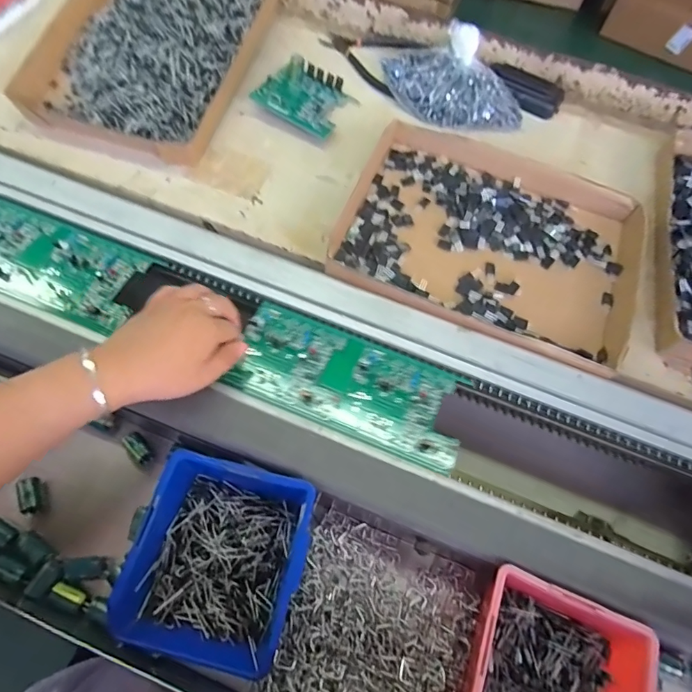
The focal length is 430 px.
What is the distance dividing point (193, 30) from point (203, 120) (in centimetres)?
14.1

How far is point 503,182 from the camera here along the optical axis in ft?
1.750

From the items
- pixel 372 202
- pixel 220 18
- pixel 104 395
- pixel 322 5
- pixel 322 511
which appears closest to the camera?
pixel 104 395

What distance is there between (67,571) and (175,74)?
0.551 metres

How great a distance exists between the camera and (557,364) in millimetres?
419

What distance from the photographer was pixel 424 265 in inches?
18.49

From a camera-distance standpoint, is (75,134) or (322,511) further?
(75,134)

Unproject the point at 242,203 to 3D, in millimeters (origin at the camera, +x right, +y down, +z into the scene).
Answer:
(-119, -164, 499)

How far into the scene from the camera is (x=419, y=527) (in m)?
0.348

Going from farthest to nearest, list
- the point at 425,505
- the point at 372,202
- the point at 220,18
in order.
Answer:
the point at 220,18 > the point at 372,202 > the point at 425,505

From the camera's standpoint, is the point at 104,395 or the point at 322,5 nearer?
the point at 104,395

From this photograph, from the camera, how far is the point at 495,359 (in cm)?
41.4

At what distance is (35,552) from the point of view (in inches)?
13.64

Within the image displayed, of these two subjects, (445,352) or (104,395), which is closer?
(104,395)

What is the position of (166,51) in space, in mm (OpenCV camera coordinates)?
(-225, -369, 545)

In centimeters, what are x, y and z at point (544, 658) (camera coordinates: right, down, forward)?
(15.1, 23.7, 32.9)

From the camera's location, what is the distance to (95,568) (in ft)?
1.141

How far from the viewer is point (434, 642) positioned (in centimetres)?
34.4

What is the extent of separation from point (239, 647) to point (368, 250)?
0.369 metres

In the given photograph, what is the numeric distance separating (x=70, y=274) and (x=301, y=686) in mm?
418

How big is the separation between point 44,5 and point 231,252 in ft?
1.790

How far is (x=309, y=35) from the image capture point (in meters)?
0.633

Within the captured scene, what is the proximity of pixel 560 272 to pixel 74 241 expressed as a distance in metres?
0.523
